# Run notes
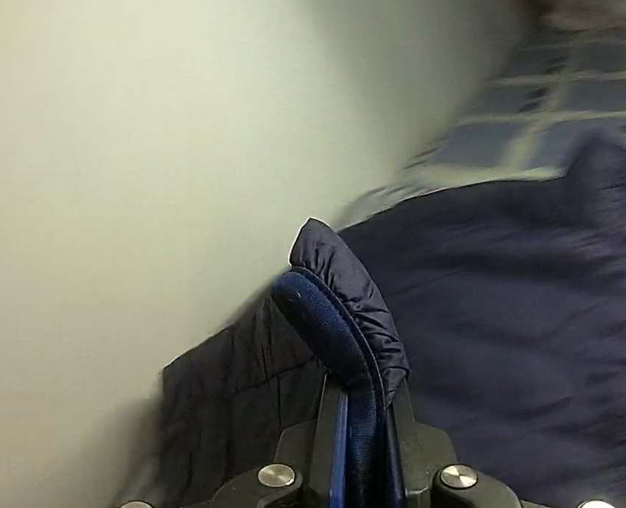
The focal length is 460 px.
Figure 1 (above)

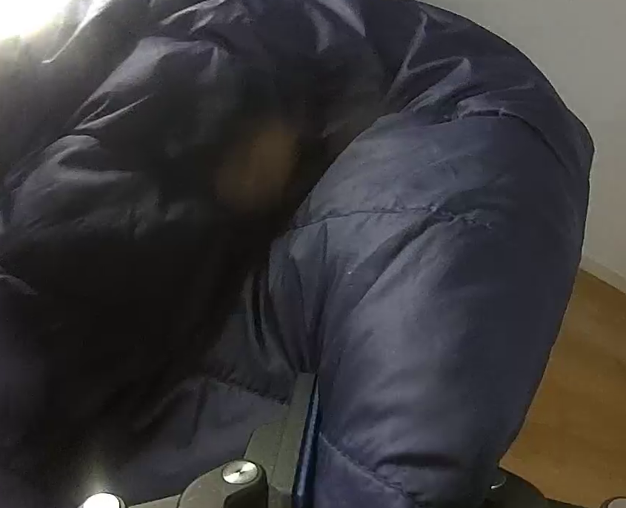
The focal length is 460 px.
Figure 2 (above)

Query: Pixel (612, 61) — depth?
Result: Roughly 0.930 metres.
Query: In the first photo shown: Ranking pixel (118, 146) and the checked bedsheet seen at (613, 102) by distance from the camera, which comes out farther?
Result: The checked bedsheet seen at (613, 102).
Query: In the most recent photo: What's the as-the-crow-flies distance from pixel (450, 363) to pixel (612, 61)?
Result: Roughly 1.250 metres.
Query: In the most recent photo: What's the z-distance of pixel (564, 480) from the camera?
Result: Roughly 0.826 metres.
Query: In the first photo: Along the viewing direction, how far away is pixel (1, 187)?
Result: Roughly 0.294 metres.
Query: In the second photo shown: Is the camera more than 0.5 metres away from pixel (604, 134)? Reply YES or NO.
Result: YES.
